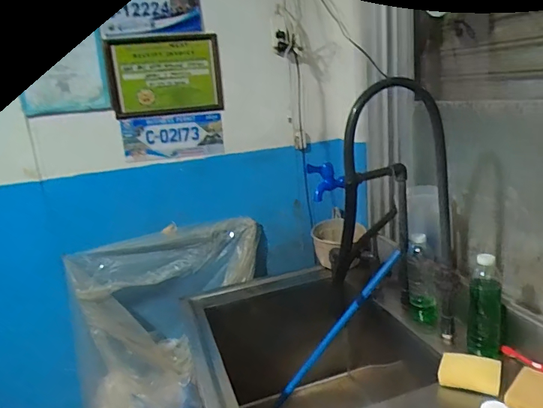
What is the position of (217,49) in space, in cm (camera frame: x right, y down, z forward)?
(-16.1, -46.4, 130.5)

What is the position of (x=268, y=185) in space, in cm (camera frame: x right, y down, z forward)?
(-0.9, -6.3, 149.9)

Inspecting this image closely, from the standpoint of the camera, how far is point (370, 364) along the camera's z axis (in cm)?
132.7

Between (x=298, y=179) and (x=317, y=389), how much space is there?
661mm

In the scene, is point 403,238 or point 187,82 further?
point 187,82

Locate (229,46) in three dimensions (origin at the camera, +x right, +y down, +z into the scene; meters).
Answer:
(-0.128, -0.476, 1.307)

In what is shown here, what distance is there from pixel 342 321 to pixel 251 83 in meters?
0.766

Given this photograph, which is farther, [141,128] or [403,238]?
[141,128]

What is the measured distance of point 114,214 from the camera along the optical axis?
3.971ft

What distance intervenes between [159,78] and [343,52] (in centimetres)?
58.8

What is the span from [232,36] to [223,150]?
1.134 feet

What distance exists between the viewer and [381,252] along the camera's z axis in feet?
4.390

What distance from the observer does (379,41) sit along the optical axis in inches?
50.31

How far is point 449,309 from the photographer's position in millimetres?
917

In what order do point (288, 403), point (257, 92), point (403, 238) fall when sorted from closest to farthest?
point (403, 238) < point (288, 403) < point (257, 92)

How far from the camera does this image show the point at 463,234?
1121mm

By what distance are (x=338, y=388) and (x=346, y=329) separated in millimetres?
178

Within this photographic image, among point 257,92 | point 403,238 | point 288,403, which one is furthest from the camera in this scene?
point 257,92

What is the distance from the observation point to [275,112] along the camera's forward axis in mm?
1415

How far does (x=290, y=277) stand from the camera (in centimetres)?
136.7

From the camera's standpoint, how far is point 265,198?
1505 mm

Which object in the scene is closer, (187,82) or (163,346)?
(187,82)

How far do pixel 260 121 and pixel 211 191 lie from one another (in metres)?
0.279
